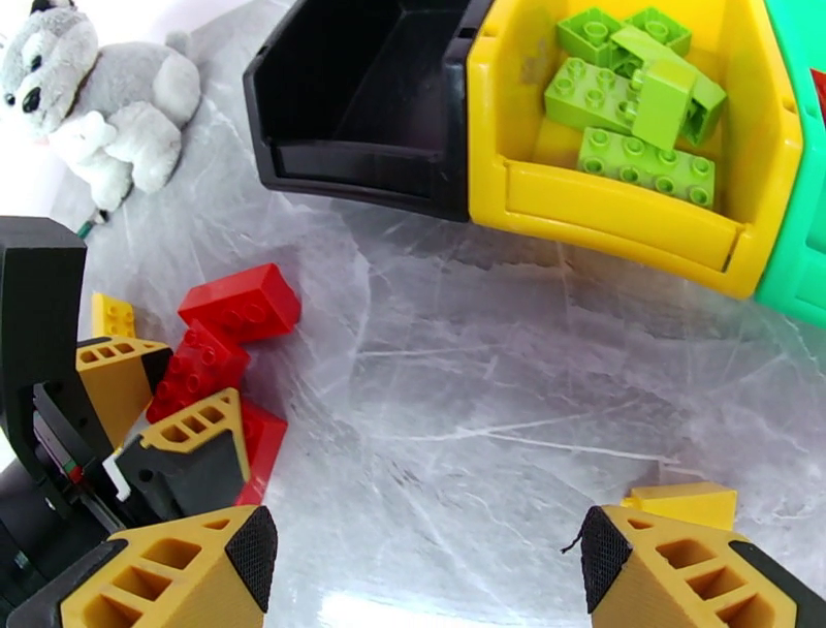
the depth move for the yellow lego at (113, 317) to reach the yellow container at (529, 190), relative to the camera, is closer
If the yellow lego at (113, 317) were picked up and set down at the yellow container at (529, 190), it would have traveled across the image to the right.
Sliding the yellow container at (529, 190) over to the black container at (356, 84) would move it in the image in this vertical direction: up.
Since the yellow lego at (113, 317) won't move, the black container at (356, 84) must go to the left in the image to meet it.
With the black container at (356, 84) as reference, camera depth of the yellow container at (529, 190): closer.
